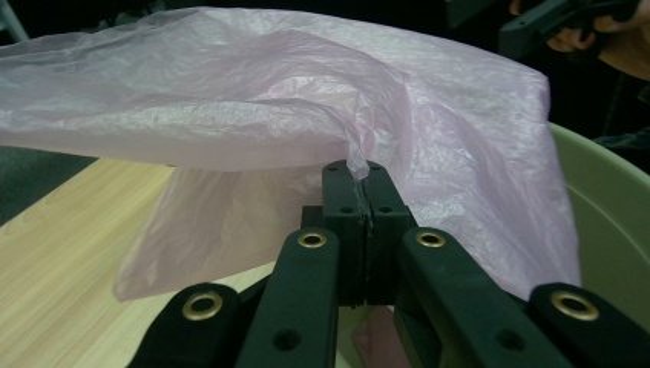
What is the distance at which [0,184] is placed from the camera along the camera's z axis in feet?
4.031

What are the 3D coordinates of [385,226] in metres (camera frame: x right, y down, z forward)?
(0.015, 0.010, 0.082)

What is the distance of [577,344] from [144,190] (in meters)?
0.449

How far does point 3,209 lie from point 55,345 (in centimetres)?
124.4

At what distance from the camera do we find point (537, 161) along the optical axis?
16.6 centimetres

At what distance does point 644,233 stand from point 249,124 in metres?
0.228

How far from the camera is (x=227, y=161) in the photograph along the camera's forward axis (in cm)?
11.5

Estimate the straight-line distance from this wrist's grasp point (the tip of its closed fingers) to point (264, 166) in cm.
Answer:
3.3

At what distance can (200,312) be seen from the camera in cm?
5.8

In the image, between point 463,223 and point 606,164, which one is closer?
point 463,223

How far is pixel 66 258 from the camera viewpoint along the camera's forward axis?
1.132 feet

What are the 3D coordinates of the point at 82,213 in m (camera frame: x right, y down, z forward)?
(-0.283, 0.034, 0.384)

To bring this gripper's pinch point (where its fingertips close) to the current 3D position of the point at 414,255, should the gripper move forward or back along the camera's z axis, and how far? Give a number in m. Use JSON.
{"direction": "back", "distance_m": 0.042}

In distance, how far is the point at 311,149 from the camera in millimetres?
115

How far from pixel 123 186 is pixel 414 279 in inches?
17.42

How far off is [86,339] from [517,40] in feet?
1.349

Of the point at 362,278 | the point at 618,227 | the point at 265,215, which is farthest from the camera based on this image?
the point at 618,227

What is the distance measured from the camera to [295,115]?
111mm

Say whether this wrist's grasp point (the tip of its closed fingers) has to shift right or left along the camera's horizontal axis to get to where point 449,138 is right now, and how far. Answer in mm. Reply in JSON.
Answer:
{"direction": "right", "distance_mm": 46}

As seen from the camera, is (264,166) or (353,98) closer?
(264,166)

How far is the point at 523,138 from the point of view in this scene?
0.172 meters

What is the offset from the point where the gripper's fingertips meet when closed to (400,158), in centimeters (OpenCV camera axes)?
(2.1, -1.2, 2.5)

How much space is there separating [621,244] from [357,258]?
20.5cm

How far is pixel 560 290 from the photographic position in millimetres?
60

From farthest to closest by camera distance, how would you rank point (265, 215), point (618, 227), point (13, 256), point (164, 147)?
1. point (13, 256)
2. point (618, 227)
3. point (265, 215)
4. point (164, 147)

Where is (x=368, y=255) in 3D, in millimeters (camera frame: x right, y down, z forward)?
(11, 18, 84)
